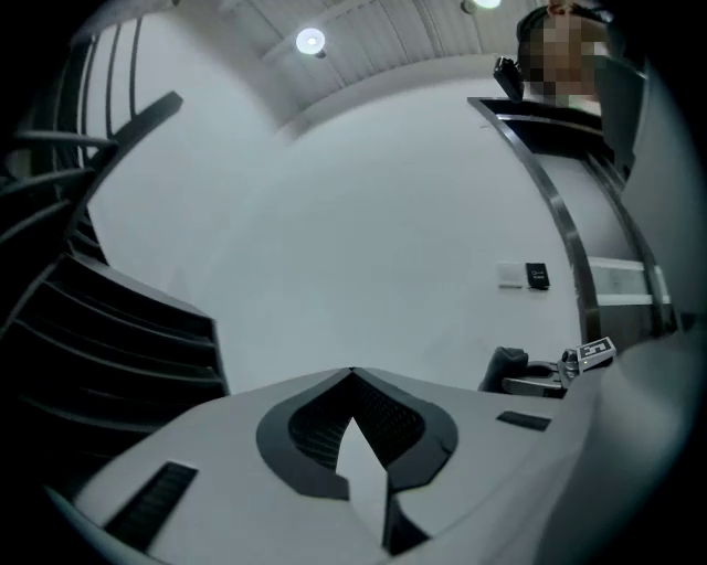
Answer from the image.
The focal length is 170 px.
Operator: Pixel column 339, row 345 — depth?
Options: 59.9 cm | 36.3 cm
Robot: 59.9 cm
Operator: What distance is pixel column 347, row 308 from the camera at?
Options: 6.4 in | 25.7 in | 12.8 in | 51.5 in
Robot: 25.7 in
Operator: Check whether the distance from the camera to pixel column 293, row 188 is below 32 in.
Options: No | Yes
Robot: No
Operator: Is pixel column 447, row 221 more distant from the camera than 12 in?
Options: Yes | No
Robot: Yes
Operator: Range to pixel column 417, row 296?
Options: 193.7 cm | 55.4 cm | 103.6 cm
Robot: 55.4 cm
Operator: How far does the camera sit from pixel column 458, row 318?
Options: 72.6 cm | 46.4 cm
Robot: 46.4 cm
